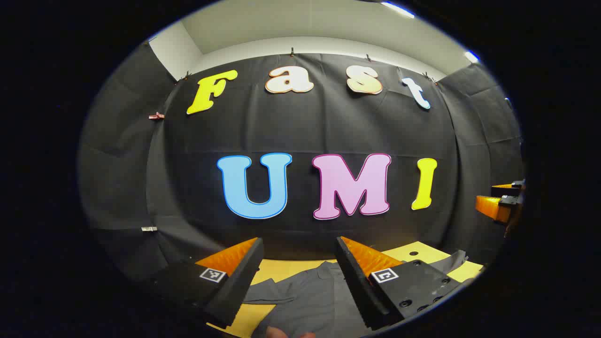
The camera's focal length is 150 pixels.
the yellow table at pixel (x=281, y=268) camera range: 59.3 centimetres.
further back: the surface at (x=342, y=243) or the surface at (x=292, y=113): The surface at (x=292, y=113).
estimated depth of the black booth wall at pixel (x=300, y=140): 59.4 centimetres.
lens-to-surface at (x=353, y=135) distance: 58.9 centimetres.
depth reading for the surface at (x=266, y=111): 60.0 centimetres.
